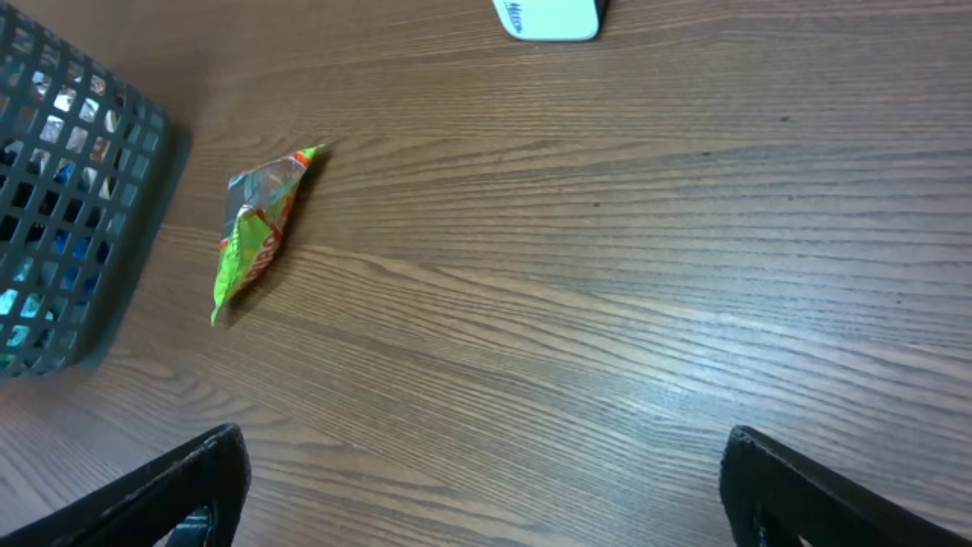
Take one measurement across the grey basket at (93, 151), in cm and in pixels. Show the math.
True size ≈ 35.6 cm
Edges: (94, 63), (94, 363)
Size in pixels = 363 - 63 = 300 px
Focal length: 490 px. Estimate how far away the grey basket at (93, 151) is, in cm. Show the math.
Depth = focal length * true size / size in pixels = 490 * 35.6 / 300 = 58.1 cm
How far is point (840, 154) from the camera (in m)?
0.310
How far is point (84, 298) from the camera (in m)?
0.566
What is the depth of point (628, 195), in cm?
36.6
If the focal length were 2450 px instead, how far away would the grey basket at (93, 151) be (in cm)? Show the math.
Depth = focal length * true size / size in pixels = 2450 * 35.6 / 300 = 290.7 cm
